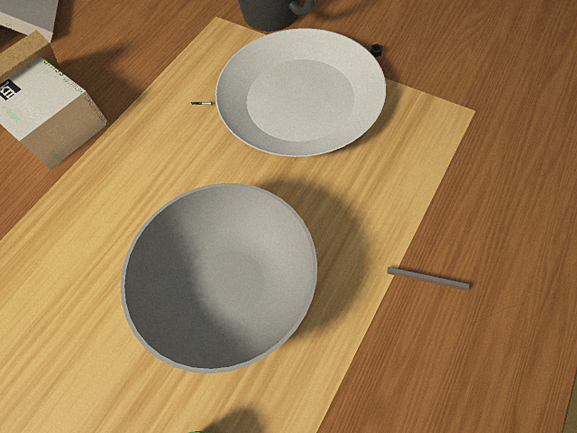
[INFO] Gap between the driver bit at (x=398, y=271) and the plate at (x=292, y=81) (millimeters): 119 millimetres
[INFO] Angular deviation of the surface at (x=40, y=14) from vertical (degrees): 49°
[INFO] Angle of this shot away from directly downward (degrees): 27°
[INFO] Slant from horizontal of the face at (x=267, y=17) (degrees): 84°
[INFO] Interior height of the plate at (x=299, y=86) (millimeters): 17 millimetres
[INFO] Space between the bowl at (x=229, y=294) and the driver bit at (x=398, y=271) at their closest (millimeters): 69 millimetres
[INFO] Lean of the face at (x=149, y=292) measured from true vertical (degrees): 37°
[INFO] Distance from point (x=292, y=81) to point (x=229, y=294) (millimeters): 246 millimetres
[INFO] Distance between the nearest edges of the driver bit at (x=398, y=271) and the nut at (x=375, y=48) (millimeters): 252 millimetres
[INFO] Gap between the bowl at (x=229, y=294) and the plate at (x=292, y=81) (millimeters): 58 millimetres
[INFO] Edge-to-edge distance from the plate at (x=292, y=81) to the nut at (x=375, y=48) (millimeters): 19 millimetres
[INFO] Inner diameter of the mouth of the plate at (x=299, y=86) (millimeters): 175 millimetres
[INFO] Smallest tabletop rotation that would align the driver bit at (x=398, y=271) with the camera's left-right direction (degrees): 14°
